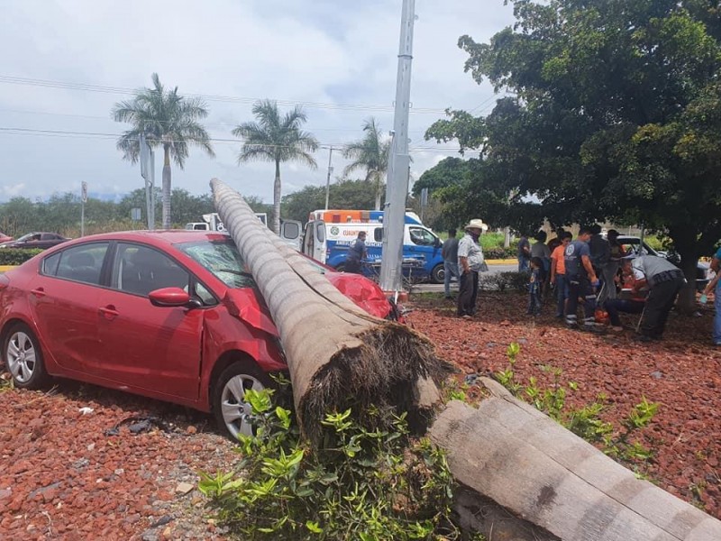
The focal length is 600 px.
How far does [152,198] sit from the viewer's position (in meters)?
12.2

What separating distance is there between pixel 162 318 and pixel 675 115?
26.4 feet

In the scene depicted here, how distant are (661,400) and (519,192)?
607 centimetres

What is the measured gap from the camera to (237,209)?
245 inches

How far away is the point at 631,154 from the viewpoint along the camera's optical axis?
850 centimetres

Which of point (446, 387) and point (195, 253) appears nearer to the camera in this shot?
point (446, 387)

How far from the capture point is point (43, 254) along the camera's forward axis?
19.2 ft

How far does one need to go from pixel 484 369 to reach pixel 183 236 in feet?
10.5

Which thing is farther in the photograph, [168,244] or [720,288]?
[720,288]

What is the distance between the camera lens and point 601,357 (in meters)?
7.10

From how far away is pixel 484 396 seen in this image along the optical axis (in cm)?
338

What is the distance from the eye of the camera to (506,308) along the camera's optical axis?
1137 centimetres

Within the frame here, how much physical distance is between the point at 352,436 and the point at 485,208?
8.59 m

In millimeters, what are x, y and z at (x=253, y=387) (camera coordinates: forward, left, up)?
(4098, 731, -798)

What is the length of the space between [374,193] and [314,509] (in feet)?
166

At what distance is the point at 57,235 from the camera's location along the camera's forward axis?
31016 mm

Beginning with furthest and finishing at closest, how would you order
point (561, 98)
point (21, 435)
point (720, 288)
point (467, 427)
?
point (561, 98) → point (720, 288) → point (21, 435) → point (467, 427)

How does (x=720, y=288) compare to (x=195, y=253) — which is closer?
(x=195, y=253)

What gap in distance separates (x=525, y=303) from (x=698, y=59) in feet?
17.6

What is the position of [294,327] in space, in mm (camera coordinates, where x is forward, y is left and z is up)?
(3516, 389, -336)

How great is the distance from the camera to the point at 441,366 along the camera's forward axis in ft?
11.4

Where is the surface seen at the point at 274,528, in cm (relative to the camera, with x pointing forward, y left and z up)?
(295, 42, -127)

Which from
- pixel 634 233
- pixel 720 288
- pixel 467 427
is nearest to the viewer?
pixel 467 427
